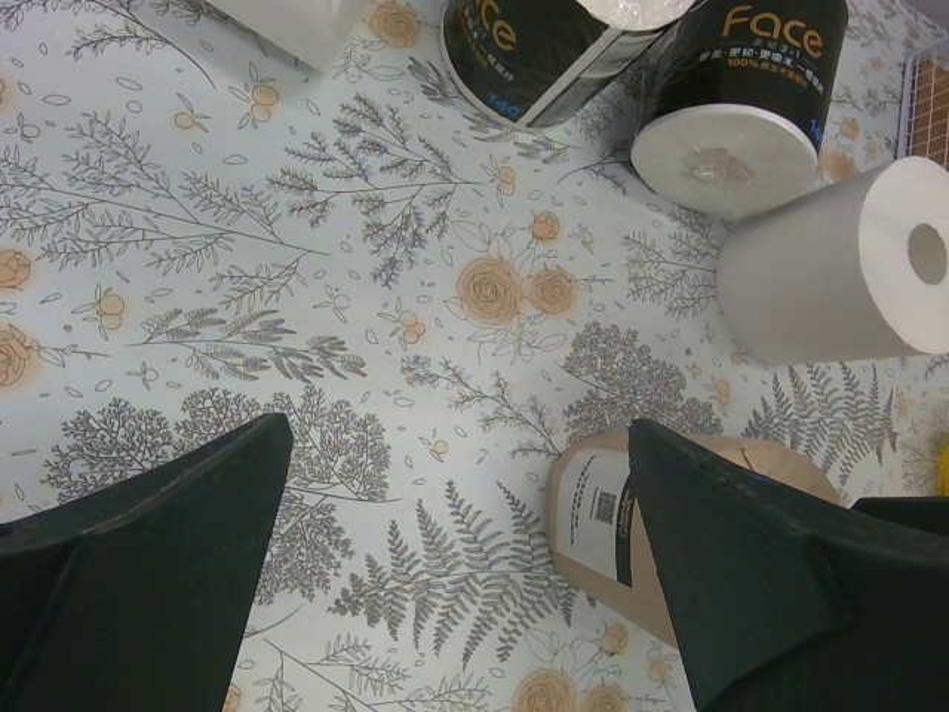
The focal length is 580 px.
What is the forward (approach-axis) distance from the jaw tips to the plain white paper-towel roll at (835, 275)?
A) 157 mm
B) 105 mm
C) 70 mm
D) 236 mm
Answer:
A) 157 mm
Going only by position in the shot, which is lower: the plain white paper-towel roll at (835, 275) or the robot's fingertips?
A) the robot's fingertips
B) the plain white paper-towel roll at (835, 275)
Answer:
A) the robot's fingertips
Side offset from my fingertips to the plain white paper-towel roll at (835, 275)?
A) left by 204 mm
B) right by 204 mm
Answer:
B) right by 204 mm
